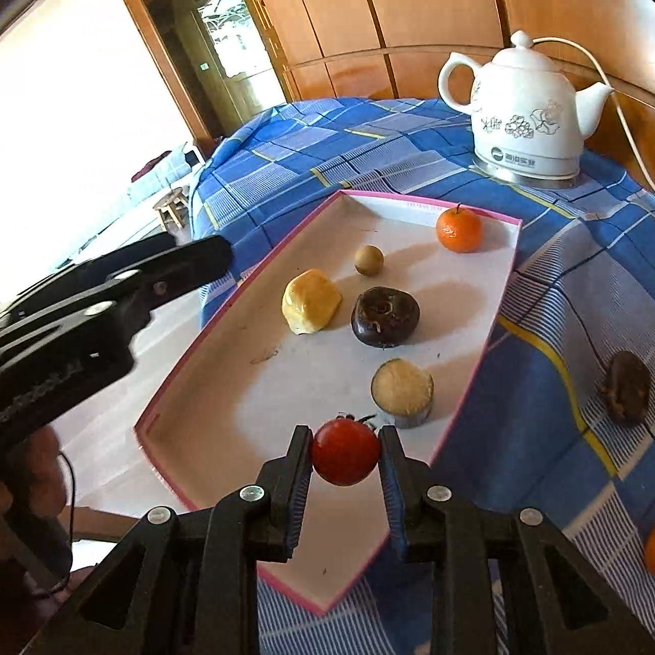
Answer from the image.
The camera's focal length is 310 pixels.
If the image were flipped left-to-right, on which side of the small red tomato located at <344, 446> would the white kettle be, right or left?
left

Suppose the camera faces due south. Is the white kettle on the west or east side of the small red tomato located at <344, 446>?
west

